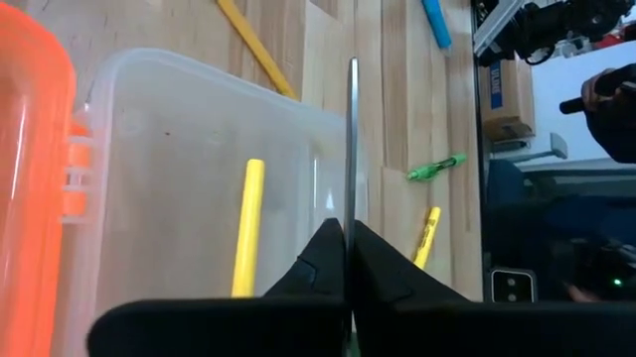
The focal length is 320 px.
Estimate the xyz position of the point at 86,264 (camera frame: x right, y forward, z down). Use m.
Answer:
(-0.085, 0.116, 0.030)

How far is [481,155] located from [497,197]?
1.58m

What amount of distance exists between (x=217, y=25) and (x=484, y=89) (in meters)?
3.32

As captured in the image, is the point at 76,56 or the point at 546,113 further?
the point at 546,113

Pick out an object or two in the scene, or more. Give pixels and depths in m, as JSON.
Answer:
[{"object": "yellow marker", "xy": [244, 228], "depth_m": 0.155}]

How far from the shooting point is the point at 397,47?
298 millimetres

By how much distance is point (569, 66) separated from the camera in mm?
3042

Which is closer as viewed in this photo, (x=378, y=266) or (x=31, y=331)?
(x=378, y=266)

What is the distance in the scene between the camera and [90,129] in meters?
0.09

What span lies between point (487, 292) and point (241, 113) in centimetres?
38.1

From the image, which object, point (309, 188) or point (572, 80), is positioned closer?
point (309, 188)

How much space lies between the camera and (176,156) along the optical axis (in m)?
0.14

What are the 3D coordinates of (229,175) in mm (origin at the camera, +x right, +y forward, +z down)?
(-46, 162, -3)

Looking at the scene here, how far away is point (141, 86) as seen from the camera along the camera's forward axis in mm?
132

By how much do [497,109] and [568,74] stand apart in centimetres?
87.8

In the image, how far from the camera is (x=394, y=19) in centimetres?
29.7

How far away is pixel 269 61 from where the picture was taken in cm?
18.3

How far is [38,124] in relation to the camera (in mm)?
101
